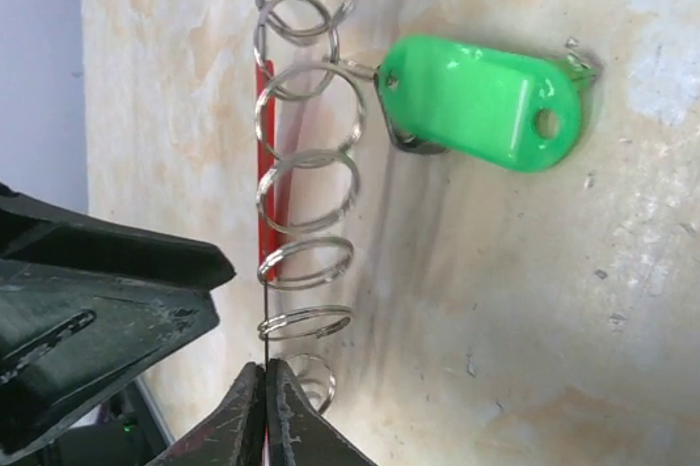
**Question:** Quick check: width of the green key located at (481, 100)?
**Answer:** 2.1 cm.

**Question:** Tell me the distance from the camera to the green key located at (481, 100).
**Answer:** 11.7 cm.

